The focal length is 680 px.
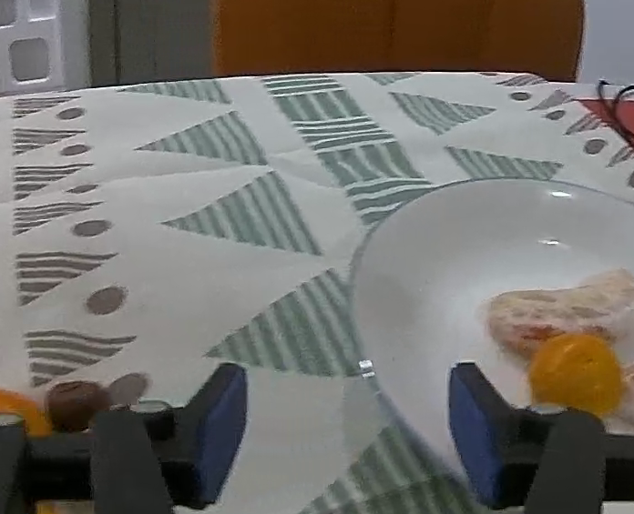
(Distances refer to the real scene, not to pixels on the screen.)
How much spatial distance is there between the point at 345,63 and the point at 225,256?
0.475 meters

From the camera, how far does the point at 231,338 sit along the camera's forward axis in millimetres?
286

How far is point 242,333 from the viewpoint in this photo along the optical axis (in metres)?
0.289

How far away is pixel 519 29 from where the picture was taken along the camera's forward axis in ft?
2.554

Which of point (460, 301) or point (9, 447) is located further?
point (460, 301)

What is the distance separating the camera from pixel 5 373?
0.257 metres

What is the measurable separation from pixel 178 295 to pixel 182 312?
0.033 feet

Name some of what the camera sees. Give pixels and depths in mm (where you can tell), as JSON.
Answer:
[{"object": "plate", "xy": [450, 267], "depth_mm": 316}, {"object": "dark fruit", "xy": [76, 405]}]

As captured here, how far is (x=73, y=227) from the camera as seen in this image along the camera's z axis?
1.063 ft

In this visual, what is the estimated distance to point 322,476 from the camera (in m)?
0.242

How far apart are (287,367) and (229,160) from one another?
0.159m

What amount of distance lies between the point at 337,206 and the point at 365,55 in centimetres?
44.7

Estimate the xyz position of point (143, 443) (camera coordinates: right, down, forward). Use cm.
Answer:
(-2.4, 2.6, 9.0)

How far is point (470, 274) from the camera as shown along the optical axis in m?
0.321

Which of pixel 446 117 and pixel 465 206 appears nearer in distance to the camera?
pixel 465 206

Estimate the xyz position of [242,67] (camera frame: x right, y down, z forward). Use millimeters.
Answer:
(-73, -184, 640)

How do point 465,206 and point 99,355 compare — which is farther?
point 465,206

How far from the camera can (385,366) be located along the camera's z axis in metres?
0.246
